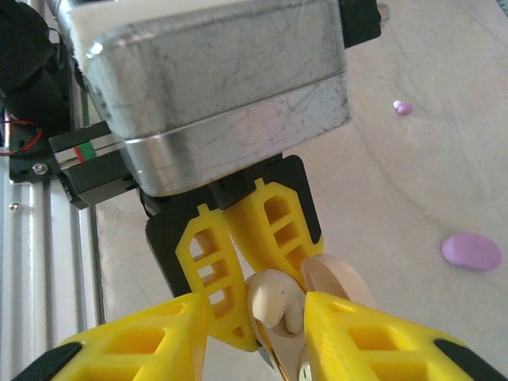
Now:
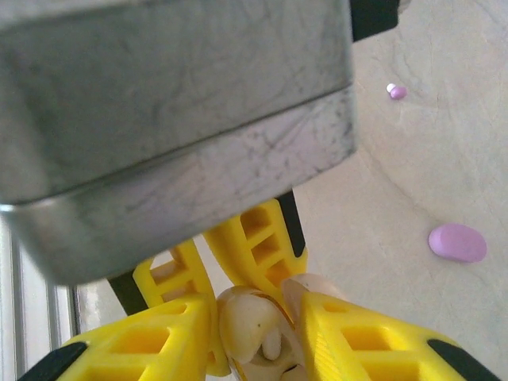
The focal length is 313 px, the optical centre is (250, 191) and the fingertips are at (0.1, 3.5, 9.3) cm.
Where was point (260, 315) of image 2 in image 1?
[283, 284]
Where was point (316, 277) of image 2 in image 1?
[333, 256]
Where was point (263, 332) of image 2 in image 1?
[286, 299]
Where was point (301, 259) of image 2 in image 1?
[318, 246]
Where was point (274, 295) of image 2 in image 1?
[294, 275]
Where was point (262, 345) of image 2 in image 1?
[285, 314]
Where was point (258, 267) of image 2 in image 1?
[280, 250]
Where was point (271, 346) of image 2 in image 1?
[293, 318]
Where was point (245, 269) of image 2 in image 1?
[269, 251]
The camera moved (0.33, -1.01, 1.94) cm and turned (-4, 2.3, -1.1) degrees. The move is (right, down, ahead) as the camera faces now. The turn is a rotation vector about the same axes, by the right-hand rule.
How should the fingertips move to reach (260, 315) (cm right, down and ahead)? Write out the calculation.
Match in image 1: (283, 284)
Lens distortion: small
With the camera's turn undone = (283, 284) rotated by (4, -2.3, 1.1) degrees = (268, 261)
Disparity in y = 261 - 315 = -54 px
Pixels from centre = 261 - 191 = 70 px
Depth = (focal length * move down - pixels from centre * move ahead) / disparity = (313 * (-1.01) - 70 * 1.94) / (-54) = (-316.13 - 135.8) / (-54) = -451.93 / (-54) = 8.4 cm
Right of the camera = (x - centre x) * depth / focal length = (260 - 250) * 8.4 / 313 = 0.3 cm
Down from the camera = (y - centre y) * depth / focal length = (315 - 191) * 8.4 / 313 = 3.3 cm
From the fingertips = (right, down, depth) - fingertips = (0.3, 3.3, 8.4) - (0.1, 3.5, 9.3) = (0.2, -0.2, -0.9) cm
Between the fingers? yes
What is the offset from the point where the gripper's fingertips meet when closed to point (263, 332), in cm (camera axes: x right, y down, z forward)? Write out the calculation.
Match in image 1: (286, 299)
Lens distortion: small
With the camera's turn undone = (286, 299) rotated by (4, -2.3, 1.1) degrees = (271, 275)
Disparity in y = 275 - 332 = -57 px
Pixels from centre = 275 - 191 = 84 px
Depth = (focal length * move down - pixels from centre * move ahead) / disparity = (313 * (-1.01) - 84 * 1.94) / (-57) = (-316.13 - 162.96) / (-57) = -479.09 / (-57) = 8.4 cm
Right of the camera = (x - centre x) * depth / focal length = (263 - 250) * 8.4 / 313 = 0.3 cm
Down from the camera = (y - centre y) * depth / focal length = (332 - 191) * 8.4 / 313 = 3.8 cm
From the fingertips = (right, down, depth) - fingertips = (0.3, 3.8, 8.4) - (0.1, 3.5, 9.3) = (0.2, 0.3, -0.9) cm
Between the fingers? yes
